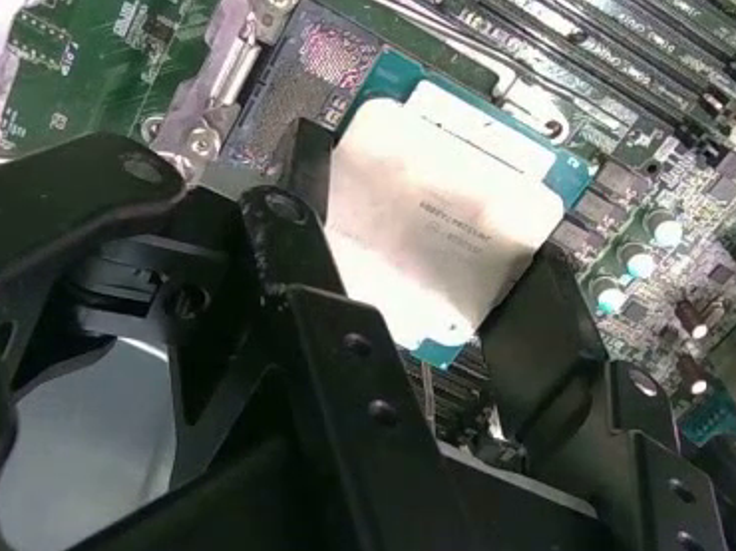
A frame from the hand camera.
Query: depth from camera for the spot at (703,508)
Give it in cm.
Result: 9.5
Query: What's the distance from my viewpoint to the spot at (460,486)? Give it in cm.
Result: 8.9
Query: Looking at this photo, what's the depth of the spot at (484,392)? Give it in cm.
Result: 25.7
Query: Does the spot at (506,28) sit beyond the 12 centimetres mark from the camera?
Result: yep
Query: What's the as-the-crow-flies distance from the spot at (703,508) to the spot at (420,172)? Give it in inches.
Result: 2.9
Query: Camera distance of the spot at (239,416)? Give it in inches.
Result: 3.8
